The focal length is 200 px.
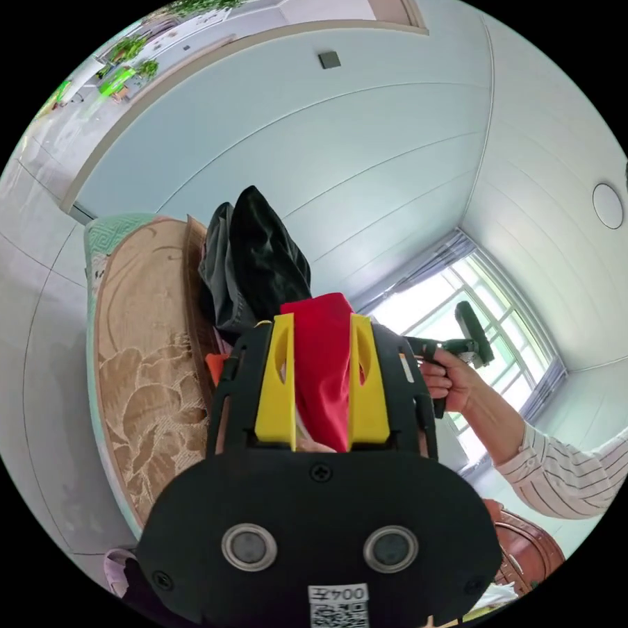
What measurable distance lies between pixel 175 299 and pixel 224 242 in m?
0.19

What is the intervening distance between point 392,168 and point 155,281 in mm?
2697

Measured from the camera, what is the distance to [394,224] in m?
2.79

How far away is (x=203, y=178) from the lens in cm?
124.2

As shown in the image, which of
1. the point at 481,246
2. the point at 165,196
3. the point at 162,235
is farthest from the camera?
the point at 481,246

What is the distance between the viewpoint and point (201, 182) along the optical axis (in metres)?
1.26

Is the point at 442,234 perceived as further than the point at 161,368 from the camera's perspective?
Yes

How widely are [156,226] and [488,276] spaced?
16.259ft

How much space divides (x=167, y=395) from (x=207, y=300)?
0.23 m

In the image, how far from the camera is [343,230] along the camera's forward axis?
2.55 metres

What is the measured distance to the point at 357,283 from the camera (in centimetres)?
366.6

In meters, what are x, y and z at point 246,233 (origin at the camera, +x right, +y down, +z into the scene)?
(-0.162, -0.193, 0.431)

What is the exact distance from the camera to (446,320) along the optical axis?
3.25 metres

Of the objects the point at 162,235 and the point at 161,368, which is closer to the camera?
the point at 161,368

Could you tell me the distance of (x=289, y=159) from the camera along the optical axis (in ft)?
4.89

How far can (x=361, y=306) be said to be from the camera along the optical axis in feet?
12.35

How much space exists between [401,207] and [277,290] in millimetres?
2968

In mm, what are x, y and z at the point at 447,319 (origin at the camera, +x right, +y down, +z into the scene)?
(2558, 85, 3251)

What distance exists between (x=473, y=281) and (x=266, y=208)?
4423 millimetres

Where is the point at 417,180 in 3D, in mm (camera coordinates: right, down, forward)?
(1470, -1934, 2194)

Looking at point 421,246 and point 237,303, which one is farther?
point 421,246

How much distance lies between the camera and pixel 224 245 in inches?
18.09

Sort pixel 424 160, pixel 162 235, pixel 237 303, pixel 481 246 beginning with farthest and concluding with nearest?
pixel 481 246 → pixel 424 160 → pixel 162 235 → pixel 237 303
